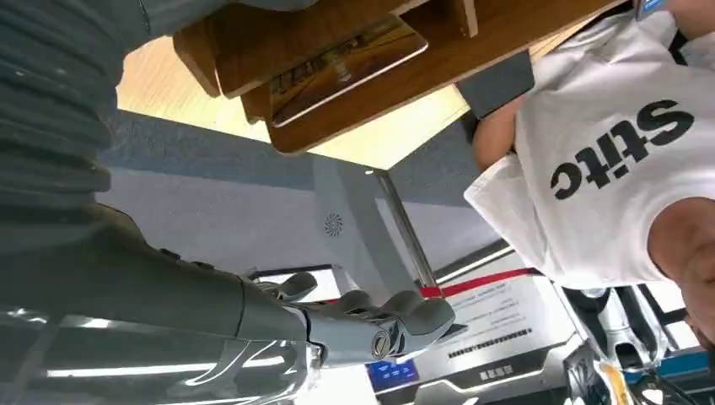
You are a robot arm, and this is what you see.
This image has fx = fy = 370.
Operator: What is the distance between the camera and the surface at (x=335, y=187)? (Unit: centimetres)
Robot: 142.9 cm
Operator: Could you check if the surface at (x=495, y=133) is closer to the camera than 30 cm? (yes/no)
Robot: no
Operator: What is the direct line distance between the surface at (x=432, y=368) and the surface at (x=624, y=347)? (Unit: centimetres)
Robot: 656.1 cm
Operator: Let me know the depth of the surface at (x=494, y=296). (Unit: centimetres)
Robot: 696.9 cm
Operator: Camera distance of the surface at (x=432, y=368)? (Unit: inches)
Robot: 289.2 in
